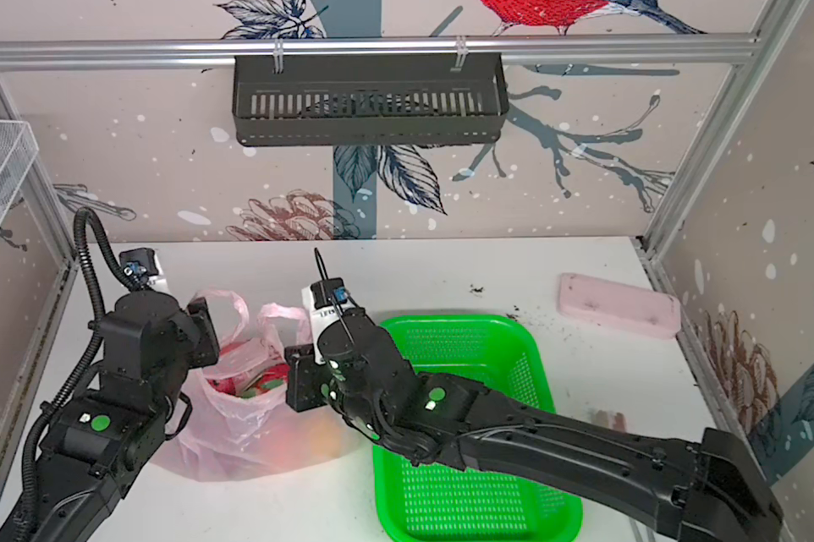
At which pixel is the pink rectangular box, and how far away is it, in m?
(633, 308), 1.108 m
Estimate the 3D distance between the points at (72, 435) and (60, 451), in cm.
1.6
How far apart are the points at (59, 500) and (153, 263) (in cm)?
26.5
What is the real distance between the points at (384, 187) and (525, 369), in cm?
45.5
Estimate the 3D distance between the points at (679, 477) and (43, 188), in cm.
112.5
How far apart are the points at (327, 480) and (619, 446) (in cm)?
51.5
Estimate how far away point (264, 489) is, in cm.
92.0
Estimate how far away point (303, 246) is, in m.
1.281
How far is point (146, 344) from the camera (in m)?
0.542
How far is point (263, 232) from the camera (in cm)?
127.6
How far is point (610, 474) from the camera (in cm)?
48.2
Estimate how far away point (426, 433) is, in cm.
56.8
